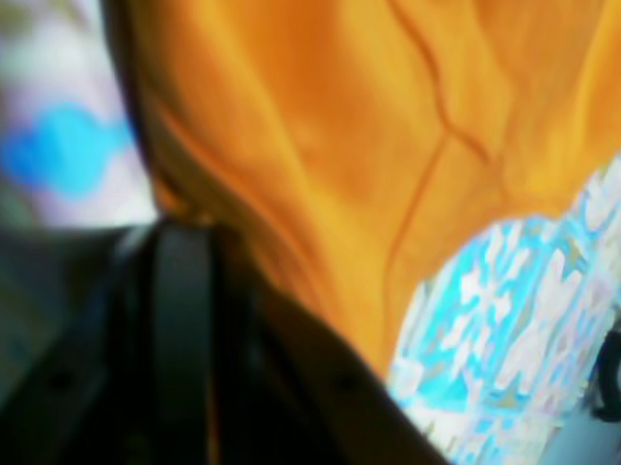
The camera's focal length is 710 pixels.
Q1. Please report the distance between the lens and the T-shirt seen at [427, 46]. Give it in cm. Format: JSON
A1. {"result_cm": 15.0}

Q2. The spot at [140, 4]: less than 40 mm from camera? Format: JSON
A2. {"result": false}

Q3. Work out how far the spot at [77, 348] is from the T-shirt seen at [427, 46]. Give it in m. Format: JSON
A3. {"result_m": 0.098}

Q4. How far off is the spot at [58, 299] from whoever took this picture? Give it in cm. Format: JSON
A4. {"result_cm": 10.7}

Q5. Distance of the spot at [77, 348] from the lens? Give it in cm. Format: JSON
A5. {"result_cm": 8.1}

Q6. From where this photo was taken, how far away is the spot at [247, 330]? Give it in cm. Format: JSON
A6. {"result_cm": 9.1}

